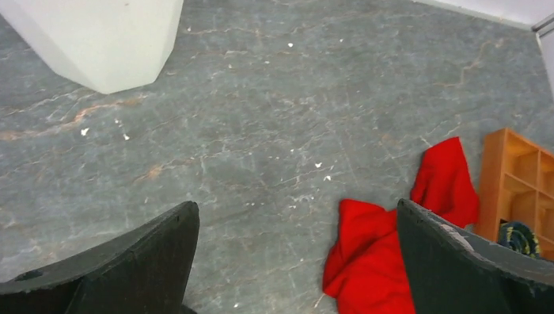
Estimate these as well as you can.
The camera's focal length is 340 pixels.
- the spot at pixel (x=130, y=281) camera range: 0.091 metres
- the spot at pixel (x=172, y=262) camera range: 0.120 metres
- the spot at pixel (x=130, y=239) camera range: 0.104 metres
